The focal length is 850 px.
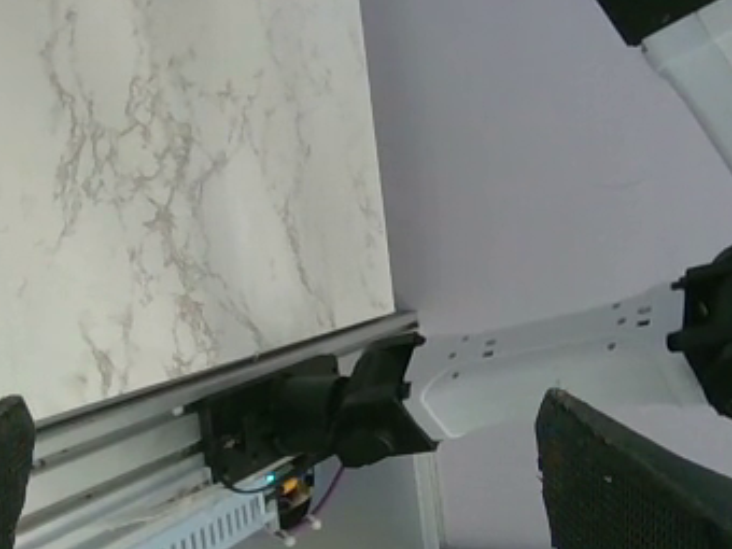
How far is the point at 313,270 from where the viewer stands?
78.4cm

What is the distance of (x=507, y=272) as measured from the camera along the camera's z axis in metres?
0.919

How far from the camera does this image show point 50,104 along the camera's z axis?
0.516m

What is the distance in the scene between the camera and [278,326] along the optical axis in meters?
0.724

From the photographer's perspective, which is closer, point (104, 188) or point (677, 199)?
point (104, 188)

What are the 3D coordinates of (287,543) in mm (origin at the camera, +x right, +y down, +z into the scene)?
(-67, 226, 697)

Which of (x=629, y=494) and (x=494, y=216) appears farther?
(x=494, y=216)

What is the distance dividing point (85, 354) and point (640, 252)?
0.561 m

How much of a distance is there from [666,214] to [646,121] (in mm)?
91

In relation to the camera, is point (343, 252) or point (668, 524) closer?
point (668, 524)

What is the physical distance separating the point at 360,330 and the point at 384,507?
0.602 ft

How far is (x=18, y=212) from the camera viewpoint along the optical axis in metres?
0.486

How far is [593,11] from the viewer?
848 millimetres

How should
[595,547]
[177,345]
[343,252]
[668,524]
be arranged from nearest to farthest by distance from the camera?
[668,524] < [595,547] < [177,345] < [343,252]

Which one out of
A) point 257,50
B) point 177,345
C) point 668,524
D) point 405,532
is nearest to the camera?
point 668,524

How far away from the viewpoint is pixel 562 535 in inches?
5.23

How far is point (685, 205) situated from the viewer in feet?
2.730

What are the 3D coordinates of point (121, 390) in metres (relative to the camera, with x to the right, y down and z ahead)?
(-0.164, 0.078, 0.550)

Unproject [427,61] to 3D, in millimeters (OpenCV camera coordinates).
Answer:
(64, -229, 927)

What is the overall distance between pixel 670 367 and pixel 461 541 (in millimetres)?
540

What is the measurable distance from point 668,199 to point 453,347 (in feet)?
1.163

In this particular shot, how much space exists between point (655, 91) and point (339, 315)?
1.208ft

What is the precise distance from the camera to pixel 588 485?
122 millimetres
